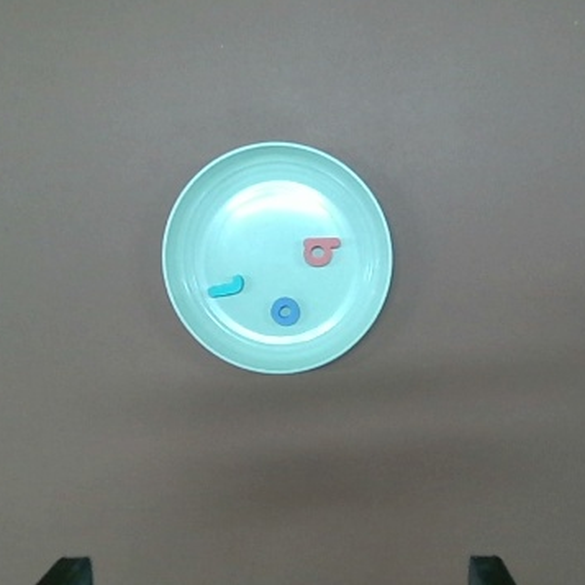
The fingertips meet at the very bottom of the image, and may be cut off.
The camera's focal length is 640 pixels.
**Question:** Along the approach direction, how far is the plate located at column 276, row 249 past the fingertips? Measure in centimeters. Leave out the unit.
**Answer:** 40.9

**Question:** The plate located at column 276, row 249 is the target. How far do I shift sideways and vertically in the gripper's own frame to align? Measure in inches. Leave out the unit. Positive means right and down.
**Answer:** (-1.3, -3.8)

